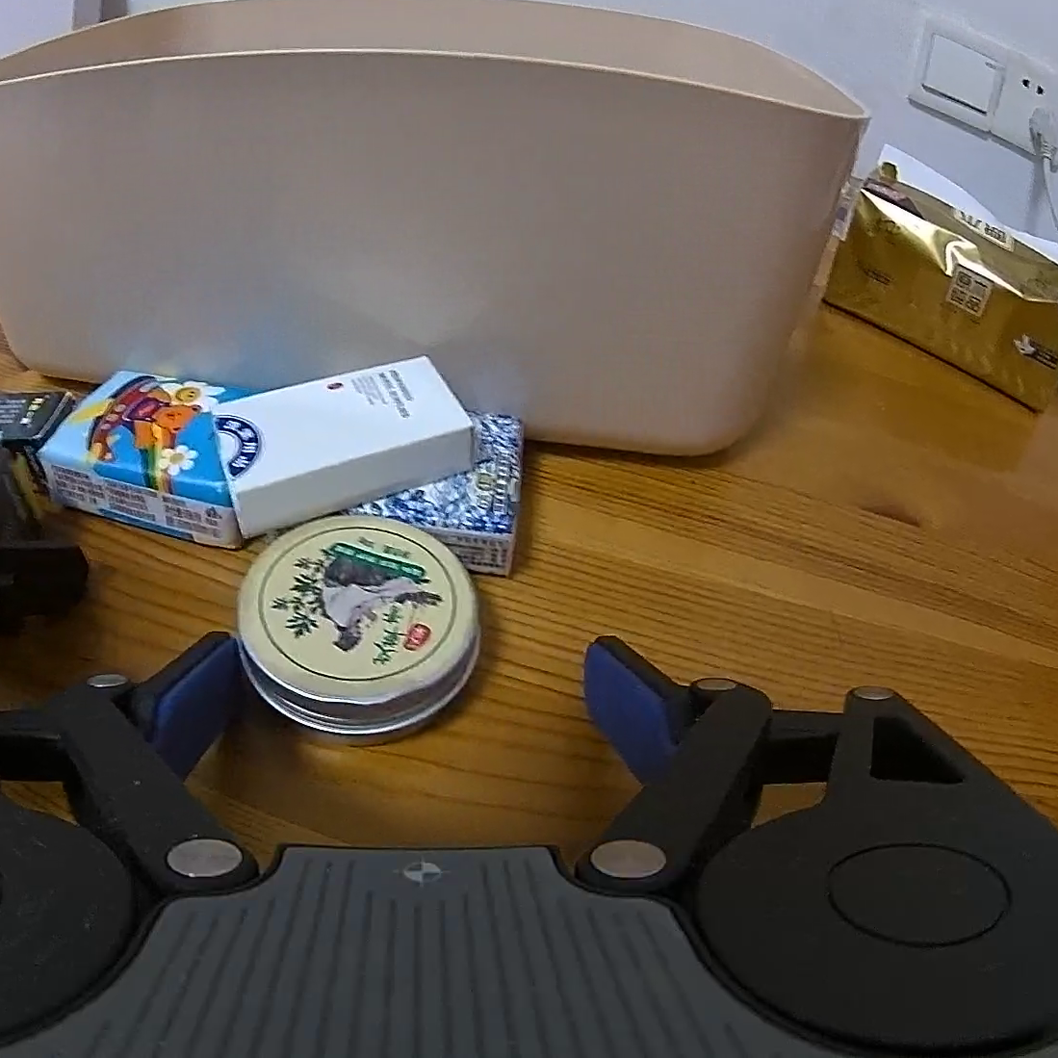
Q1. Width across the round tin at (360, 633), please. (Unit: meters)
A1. 0.050 m.

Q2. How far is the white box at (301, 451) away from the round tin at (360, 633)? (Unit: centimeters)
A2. 4.5 cm.

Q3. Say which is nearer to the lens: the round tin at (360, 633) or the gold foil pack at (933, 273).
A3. The round tin.

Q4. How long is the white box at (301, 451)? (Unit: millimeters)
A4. 58 mm.

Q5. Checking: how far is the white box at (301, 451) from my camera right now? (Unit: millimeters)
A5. 163 mm.

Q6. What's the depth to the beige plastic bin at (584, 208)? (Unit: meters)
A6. 0.154 m.

